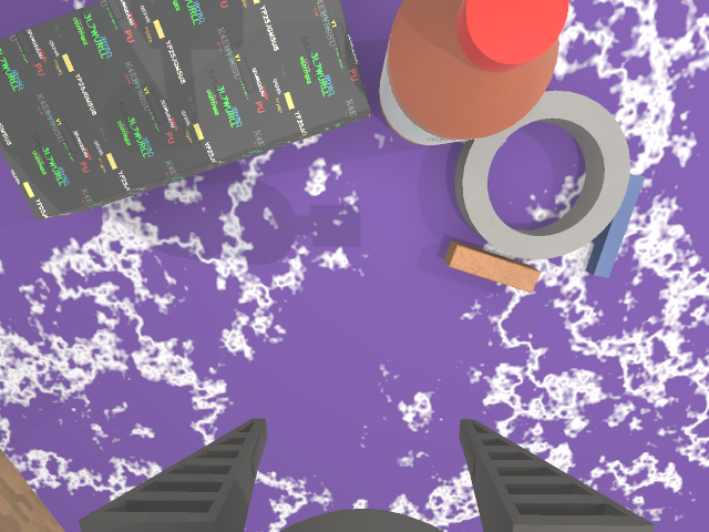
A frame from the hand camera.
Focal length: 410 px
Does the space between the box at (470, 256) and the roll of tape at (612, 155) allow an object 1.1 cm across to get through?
No.

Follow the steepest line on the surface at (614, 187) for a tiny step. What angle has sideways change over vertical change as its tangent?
90 deg.

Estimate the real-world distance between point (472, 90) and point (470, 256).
15.4 cm.

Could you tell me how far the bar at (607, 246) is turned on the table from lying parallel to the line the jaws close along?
79 deg.

